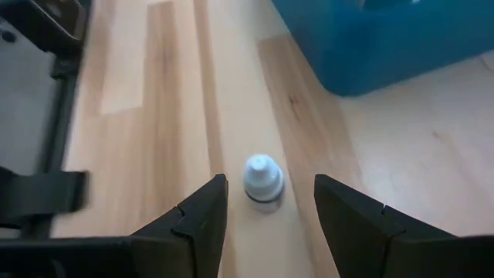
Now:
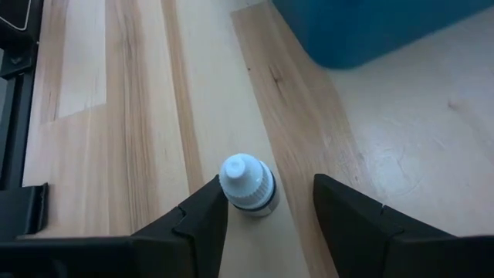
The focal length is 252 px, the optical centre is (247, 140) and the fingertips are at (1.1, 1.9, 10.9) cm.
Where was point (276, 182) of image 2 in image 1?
[285, 184]
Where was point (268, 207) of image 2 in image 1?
[276, 204]
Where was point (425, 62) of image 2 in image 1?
[417, 97]
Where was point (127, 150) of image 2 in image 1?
[159, 150]
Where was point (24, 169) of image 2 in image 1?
[67, 156]
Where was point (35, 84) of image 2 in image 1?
[79, 85]
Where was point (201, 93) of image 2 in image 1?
[226, 108]
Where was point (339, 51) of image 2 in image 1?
[346, 81]
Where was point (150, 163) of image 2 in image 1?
[179, 164]
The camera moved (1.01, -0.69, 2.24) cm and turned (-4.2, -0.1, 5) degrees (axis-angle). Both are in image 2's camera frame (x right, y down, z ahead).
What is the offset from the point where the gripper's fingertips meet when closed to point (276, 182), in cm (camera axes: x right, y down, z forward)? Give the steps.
In image 1: (285, 184)
Lens distortion: small
Corrected for the turn = (285, 184) rotated by (4.2, 0.1, -5) degrees = (288, 162)
Parallax in y = 162 − 182 = -20 px
Pixels from centre = 162 − 140 = 22 px
Depth = (focal length × move down − pixels from centre × move ahead) / parallax = (252 × (-0.69) − 22 × 2.24) / (-20) = (-173.88 − 49.28) / (-20) = -223.16 / (-20) = 11.2 cm
Right of the camera = (x − centre x) × depth / focal length = (276 − 247) × 11.2 / 252 = 1.3 cm
Down from the camera = (y − centre y) × depth / focal length = (182 − 140) × 11.2 / 252 = 1.9 cm
Offset = (right, down, depth) − fingertips = (1.3, 1.9, 11.2) − (1.1, 1.9, 10.9) = (0.2, 0.0, 0.3) cm
Between the fingers? yes
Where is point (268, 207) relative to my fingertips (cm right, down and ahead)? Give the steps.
In image 1: (276, 204)
Lens distortion: small
Corrected for the turn = (276, 204) rotated by (4.2, 0.1, -5) degrees = (281, 182)
Parallax in y = 182 − 207 = -25 px
Pixels from centre = 182 − 140 = 42 px
Depth = (focal length × move down − pixels from centre × move ahead) / parallax = (252 × (-0.69) − 42 × 2.24) / (-25) = (-173.88 − 94.08) / (-25) = -267.96 / (-25) = 10.7 cm
Right of the camera = (x − centre x) × depth / focal length = (268 − 247) × 10.7 / 252 = 0.9 cm
Down from the camera = (y − centre y) × depth / focal length = (207 − 140) × 10.7 / 252 = 2.8 cm
Offset = (right, down, depth) − fingertips = (0.9, 2.8, 10.7) − (1.1, 1.9, 10.9) = (-0.2, 0.9, -0.2) cm
Between the fingers? yes
